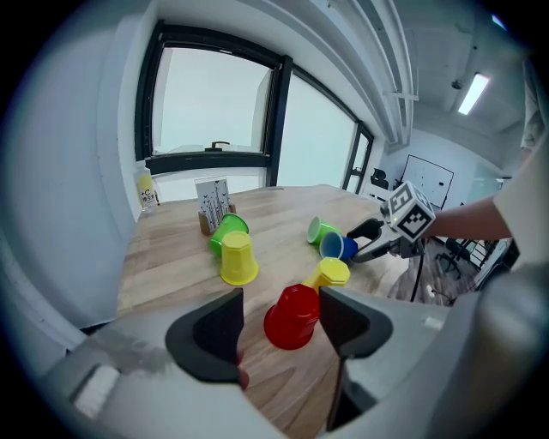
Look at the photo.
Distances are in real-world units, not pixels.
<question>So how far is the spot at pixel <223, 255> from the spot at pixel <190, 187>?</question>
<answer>78.5 centimetres</answer>
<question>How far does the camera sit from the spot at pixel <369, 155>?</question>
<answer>225.4 centimetres</answer>
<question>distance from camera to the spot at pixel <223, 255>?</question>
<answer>20.2 centimetres</answer>
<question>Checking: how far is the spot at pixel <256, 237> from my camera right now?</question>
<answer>33.9 centimetres</answer>
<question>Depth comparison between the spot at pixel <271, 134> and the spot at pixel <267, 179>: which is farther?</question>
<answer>the spot at pixel <267, 179></answer>
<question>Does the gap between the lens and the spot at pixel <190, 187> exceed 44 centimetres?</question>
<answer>yes</answer>
